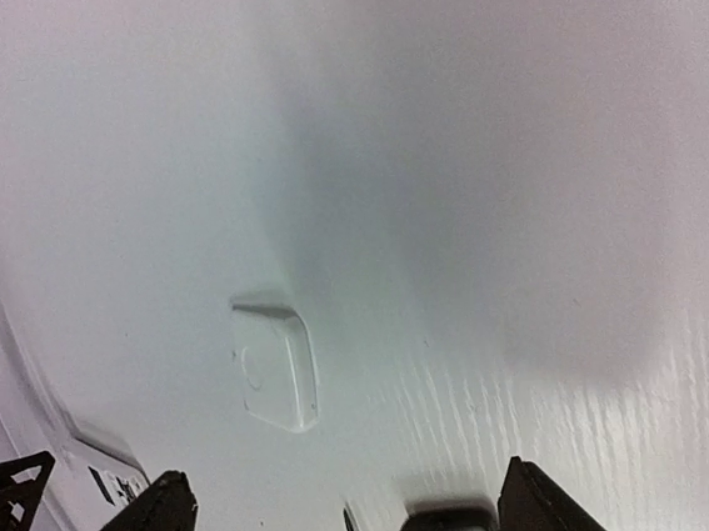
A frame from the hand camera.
Which one is more distant from the lens: the point at pixel (519, 165) or the spot at (69, 450)?
spot at (69, 450)
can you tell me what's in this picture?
a close view of a smooth whitish surface with a small pale, angular raised piece on it, and some dark parts along the bottom edge.
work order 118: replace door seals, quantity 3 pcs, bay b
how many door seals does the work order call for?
3 pcs
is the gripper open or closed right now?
it looks open, with its dark fingers apart.
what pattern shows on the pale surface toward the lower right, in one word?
lines
